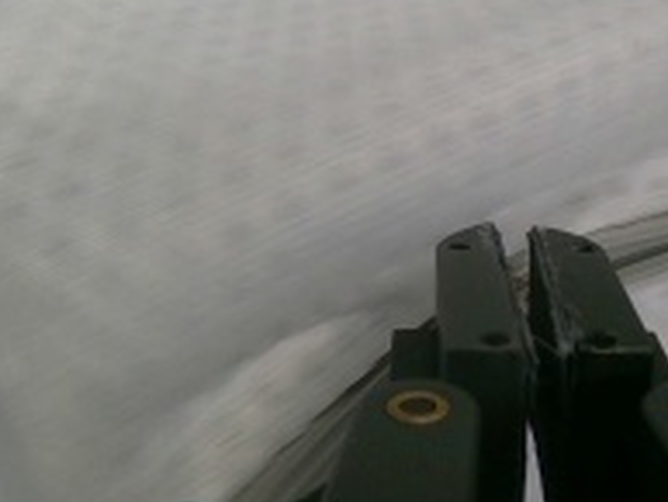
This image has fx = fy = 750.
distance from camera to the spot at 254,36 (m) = 0.184
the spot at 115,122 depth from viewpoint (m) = 0.164
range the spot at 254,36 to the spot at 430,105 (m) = 0.047
